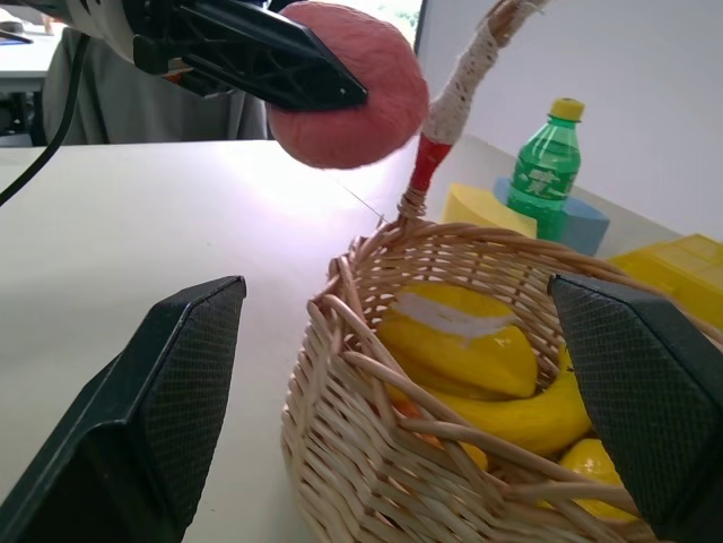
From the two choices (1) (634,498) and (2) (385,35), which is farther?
(2) (385,35)

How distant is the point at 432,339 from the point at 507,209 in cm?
25.4

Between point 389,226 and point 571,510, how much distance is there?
166mm

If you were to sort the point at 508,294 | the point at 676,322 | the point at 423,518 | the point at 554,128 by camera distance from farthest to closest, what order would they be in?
the point at 554,128
the point at 508,294
the point at 423,518
the point at 676,322

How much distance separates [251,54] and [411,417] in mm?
135

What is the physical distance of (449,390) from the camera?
0.233 m

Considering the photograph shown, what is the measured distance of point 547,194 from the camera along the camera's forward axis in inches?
17.18

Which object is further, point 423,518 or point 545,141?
point 545,141

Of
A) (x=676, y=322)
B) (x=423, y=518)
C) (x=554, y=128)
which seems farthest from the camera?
(x=554, y=128)

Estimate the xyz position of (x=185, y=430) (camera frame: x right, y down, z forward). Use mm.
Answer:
(-26, 24, 68)

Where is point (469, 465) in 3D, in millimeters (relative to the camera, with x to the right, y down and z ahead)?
(31, 54, 123)

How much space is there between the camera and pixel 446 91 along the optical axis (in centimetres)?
19.8

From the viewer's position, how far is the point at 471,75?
0.621 feet

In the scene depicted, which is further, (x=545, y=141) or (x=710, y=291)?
(x=545, y=141)

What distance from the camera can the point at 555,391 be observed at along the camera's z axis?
0.810 ft

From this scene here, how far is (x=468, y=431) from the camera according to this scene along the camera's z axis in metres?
0.124

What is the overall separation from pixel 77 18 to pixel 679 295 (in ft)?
1.305

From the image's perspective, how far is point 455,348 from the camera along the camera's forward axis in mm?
239

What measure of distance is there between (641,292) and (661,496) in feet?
0.110

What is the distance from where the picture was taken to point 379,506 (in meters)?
0.148

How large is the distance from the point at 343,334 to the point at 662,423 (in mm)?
111

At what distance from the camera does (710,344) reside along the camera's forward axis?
65 mm

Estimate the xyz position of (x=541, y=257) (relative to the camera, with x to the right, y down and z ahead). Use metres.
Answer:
(0.112, -0.008, 0.268)
